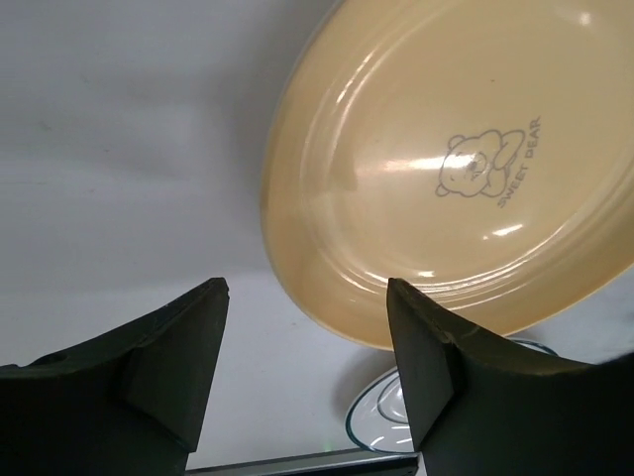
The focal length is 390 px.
* **the spot at 581,197 camera distance:** 0.19 metres.
* **the spot at 614,344 vs the spot at 191,15 farther:** The spot at 614,344.
* **the spot at 75,321 camera depth:** 0.21 metres.
* **straight-line distance the spot at 277,305 to the spot at 614,344:** 0.29 metres.
* **distance camera to the spot at 510,337:** 0.27 metres.
* **deeper object, the spot at 110,127 vs the spot at 277,305:** The spot at 277,305.
* **the spot at 510,337 → the spot at 191,15 length:** 0.27 metres.
